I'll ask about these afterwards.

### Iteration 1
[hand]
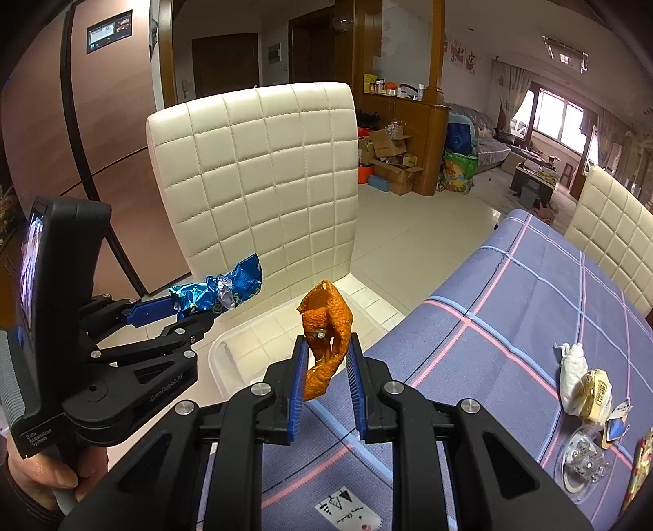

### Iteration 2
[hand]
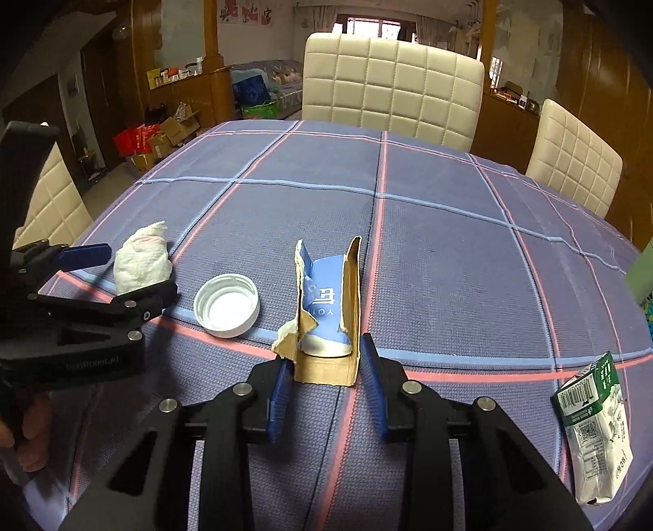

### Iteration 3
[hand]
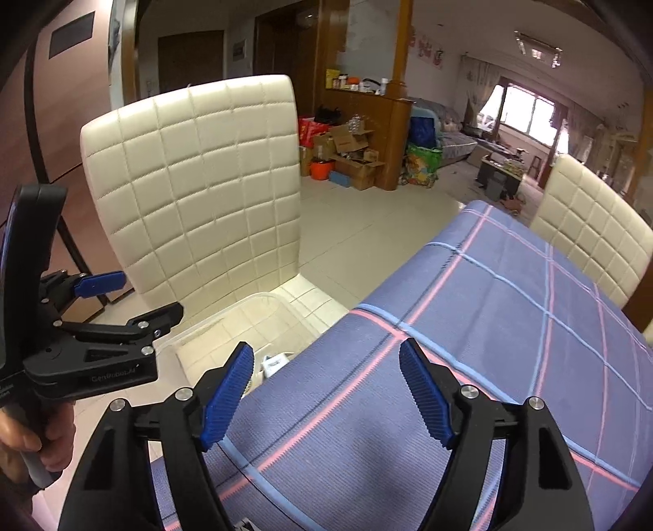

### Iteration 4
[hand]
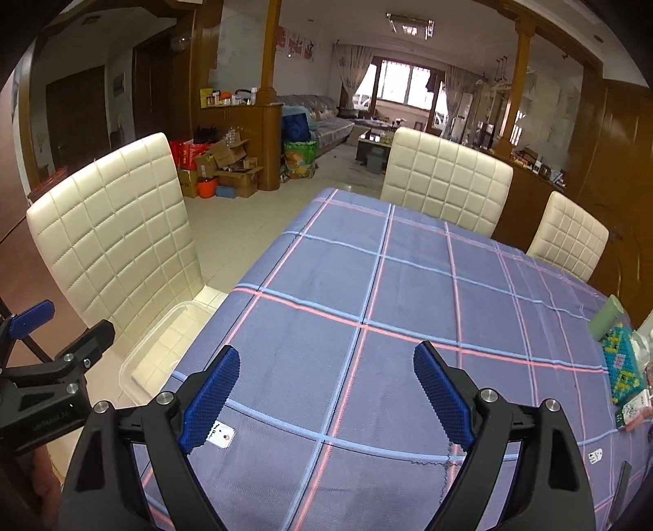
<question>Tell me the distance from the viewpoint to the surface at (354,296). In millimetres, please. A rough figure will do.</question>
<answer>379</answer>
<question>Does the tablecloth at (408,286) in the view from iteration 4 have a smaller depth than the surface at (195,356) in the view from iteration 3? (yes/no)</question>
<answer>yes</answer>
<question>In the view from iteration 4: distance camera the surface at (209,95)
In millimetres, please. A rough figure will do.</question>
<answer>1835</answer>
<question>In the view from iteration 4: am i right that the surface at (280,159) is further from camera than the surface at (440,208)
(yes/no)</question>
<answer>yes</answer>
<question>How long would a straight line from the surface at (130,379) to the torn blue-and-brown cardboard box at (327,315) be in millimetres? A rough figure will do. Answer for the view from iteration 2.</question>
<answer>128</answer>
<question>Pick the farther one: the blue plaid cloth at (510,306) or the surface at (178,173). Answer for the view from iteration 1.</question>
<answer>surface at (178,173)</answer>
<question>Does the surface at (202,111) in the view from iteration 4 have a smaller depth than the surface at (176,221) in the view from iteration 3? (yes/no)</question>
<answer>no</answer>
